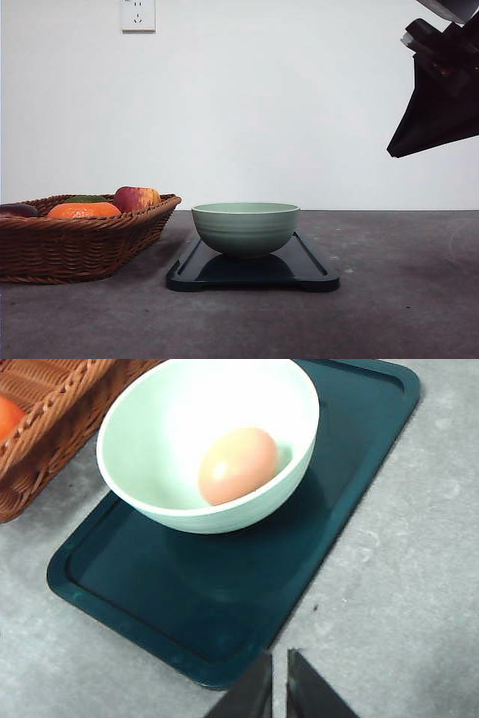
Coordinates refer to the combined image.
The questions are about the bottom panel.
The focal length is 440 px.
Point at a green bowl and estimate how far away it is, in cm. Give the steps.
Pixel: (164, 435)
Edges: (104, 418), (311, 456)
Apparent span = √((311 - 104)² + (456 - 418)²) = 210 px
True span ≈ 13.0 cm
Depth = focal length × true span / apparent span = 440 × 13.0 / 210 = 27.2 cm
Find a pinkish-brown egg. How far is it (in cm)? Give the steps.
Pixel: (238, 463)
Edges: (198, 483), (276, 444)
Apparent span = √((276 - 198)² + (483 - 444)²) = 87 px
True span ≈ 5.4 cm
Depth = focal length × true span / apparent span = 440 × 5.4 / 87 = 27.3 cm
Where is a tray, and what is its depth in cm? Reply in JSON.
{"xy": [222, 609], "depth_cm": 26.4}
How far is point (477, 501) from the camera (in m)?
0.277
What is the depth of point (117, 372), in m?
0.343
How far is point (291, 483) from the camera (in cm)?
24.6
